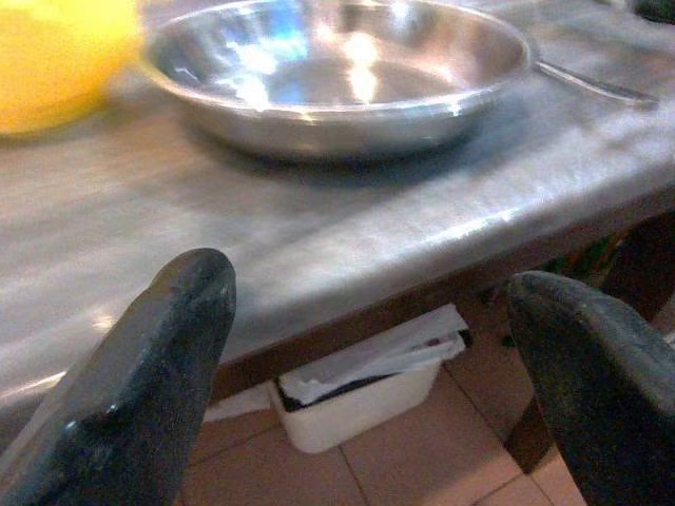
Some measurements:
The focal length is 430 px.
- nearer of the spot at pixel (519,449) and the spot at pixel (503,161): The spot at pixel (503,161).
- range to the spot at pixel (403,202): 15.2 cm.
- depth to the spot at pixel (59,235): 14.2 cm.
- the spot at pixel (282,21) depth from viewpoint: 22.9 cm.
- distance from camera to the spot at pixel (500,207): 15.1 cm.
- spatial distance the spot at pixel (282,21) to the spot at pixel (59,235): 15.9 cm.
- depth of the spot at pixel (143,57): 17.2 cm.
